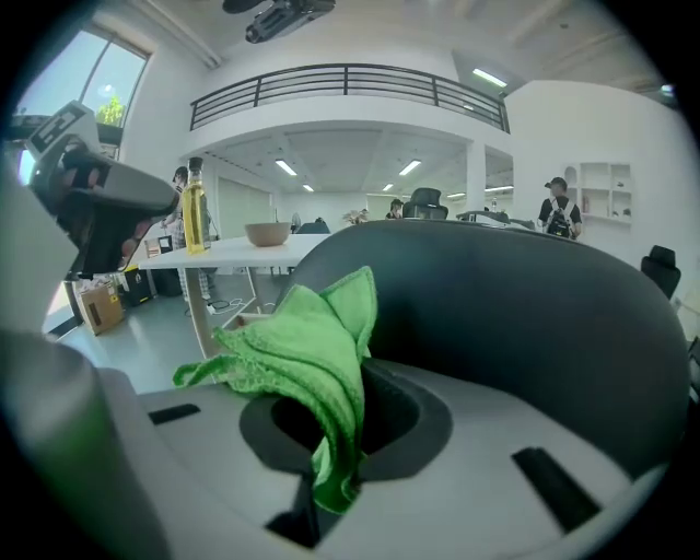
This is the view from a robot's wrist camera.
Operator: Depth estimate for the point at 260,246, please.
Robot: 31.8 cm
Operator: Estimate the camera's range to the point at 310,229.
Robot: 175.7 cm
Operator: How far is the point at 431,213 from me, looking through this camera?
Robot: 136.7 cm
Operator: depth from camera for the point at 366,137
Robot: 255.6 cm
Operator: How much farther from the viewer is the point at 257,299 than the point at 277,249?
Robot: 45.1 cm
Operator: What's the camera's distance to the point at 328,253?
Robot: 17.4 cm
